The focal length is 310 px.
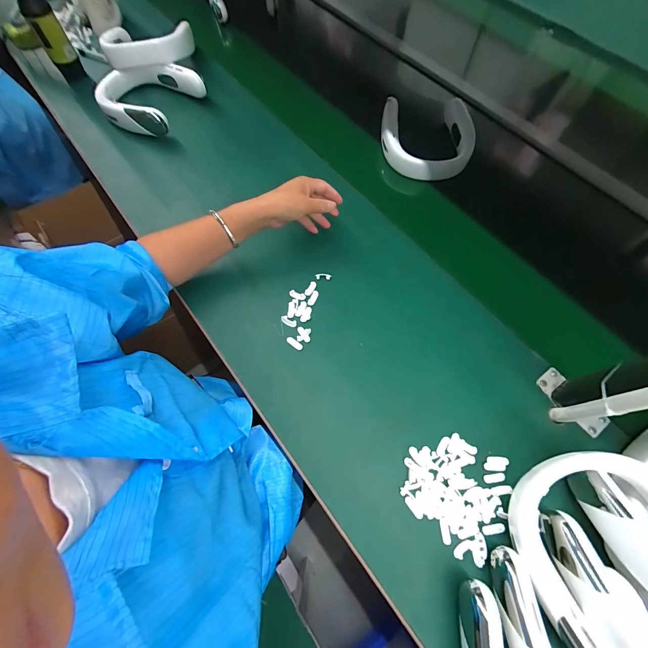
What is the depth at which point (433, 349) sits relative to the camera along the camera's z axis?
1.644 feet

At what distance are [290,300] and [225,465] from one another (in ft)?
0.865

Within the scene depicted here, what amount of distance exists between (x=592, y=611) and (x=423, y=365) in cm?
31.3

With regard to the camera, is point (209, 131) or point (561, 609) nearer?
point (561, 609)

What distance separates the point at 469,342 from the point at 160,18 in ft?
3.704

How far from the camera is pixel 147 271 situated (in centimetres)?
41.3

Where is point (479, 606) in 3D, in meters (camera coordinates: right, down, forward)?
(0.167, 0.301, 0.336)

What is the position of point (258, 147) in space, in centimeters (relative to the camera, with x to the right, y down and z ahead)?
(-14.3, -38.7, 69.0)

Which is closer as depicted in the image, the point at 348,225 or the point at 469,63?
the point at 348,225

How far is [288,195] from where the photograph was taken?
0.464 metres

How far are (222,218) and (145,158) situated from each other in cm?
35.9

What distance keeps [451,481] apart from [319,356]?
9.72 inches

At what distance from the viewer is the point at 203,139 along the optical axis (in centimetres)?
68.8

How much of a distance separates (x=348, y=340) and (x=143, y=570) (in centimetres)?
36.1

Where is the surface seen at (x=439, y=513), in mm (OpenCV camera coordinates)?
(147, 241, 401)

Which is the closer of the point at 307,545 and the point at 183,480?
the point at 183,480

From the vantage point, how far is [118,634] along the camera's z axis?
15.3 centimetres

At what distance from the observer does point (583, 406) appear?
16.09 inches

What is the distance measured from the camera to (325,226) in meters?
0.561

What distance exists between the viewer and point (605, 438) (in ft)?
1.451

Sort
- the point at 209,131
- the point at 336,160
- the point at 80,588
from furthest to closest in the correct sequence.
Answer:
the point at 336,160
the point at 209,131
the point at 80,588

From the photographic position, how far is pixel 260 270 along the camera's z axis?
1.805ft

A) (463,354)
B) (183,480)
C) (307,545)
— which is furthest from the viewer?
(307,545)
